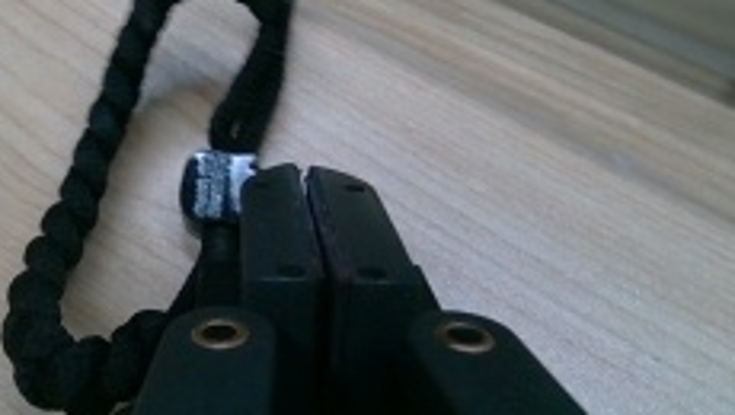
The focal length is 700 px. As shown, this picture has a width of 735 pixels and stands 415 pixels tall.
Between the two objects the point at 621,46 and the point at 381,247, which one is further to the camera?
the point at 621,46

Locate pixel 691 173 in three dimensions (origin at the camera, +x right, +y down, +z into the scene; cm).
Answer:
(5.7, -0.6, 13.5)

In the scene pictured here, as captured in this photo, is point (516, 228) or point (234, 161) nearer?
point (234, 161)

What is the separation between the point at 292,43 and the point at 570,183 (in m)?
0.058

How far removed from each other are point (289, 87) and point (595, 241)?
61mm

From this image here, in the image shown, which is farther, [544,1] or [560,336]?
[544,1]

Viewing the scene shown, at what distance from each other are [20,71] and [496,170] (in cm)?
9.3

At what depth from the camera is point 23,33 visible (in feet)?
0.430

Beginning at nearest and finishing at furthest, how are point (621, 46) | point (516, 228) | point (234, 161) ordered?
point (234, 161) → point (516, 228) → point (621, 46)

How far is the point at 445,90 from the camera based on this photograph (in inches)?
5.42

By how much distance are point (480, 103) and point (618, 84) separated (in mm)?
27

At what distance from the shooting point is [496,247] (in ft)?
0.403

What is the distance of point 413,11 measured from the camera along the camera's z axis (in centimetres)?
14.6

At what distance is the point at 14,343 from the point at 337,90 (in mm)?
77

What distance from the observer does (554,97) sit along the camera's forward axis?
0.140 m

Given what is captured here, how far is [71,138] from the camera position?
12.1cm

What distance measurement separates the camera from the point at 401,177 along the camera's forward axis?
127 millimetres

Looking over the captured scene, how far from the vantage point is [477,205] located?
12.6 cm

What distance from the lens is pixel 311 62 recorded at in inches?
5.38

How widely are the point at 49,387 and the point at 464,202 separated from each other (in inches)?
2.99

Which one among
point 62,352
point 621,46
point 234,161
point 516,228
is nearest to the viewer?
point 62,352

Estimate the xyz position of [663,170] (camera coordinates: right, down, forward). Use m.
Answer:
(0.052, -0.007, 0.135)

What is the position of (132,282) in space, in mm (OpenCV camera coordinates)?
(-39, 13, 111)
